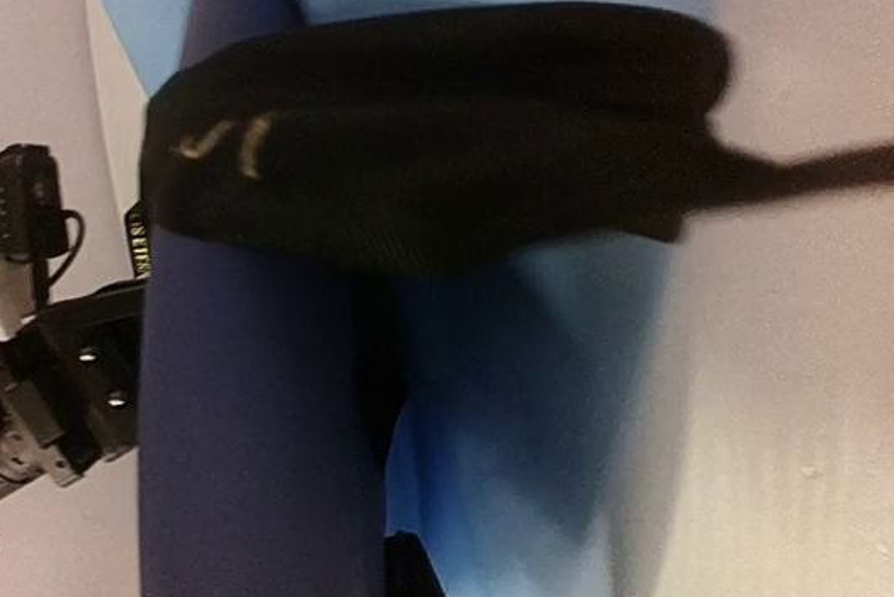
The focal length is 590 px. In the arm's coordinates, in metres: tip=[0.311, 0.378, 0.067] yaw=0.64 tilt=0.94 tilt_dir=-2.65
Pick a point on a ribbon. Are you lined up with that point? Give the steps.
Ribbon: pixel (425, 136)
Going straight down, the gripper lands at: (611, 416)
Error right in the image ≈ -0.013 m
Error up in the image ≈ 0.068 m
Image right, in the arm's axes = (cos(yaw), sin(yaw)) = (cos(0.64), sin(0.64)) = (0.802, 0.597)
Image up, in the arm's axes = (-sin(yaw), cos(yaw)) = (-0.597, 0.802)
Move = error right · image right + error up · image up = -0.013 · (0.802, 0.597) + 0.068 · (-0.597, 0.802) = (-0.051, 0.047) m
Target = tip + move = (0.311, 0.378) + (-0.051, 0.047) = (0.260, 0.425) m
Length of the move = √((-0.051)² + 0.047²) = 0.069 m
Lined up (within 0.02 m)? 0.069 ≥ 0.02, so no
